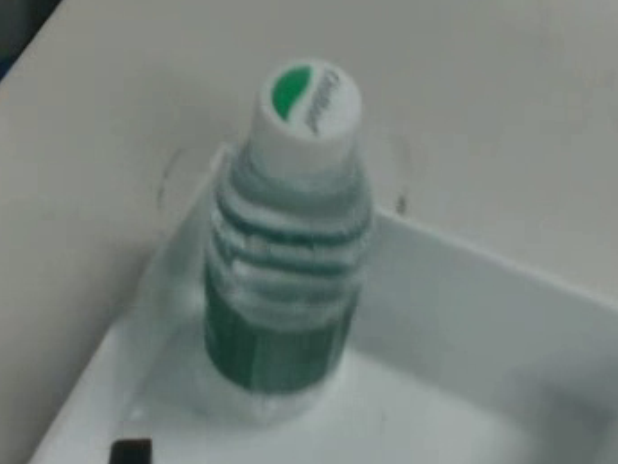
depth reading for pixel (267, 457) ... 0.456m
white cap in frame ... yes
